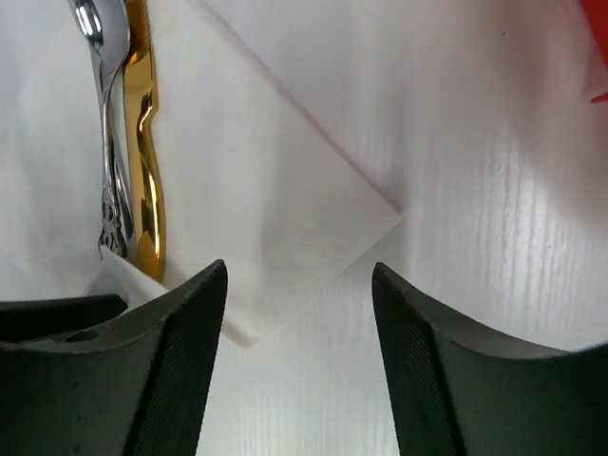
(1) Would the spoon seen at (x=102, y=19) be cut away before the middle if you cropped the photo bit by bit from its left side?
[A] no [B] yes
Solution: B
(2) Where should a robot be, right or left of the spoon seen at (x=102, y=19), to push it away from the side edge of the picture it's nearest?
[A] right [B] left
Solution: B
